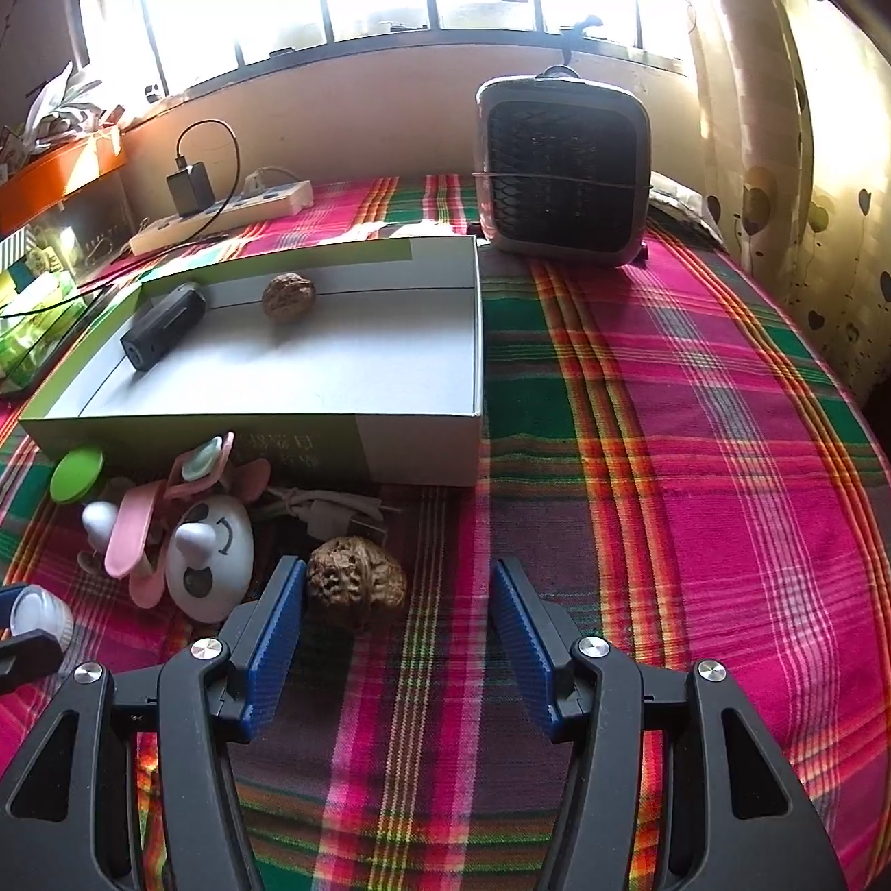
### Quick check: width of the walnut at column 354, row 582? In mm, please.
28 mm

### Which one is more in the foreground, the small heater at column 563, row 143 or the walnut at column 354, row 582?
The walnut

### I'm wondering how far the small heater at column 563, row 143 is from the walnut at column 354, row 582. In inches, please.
10.2 in

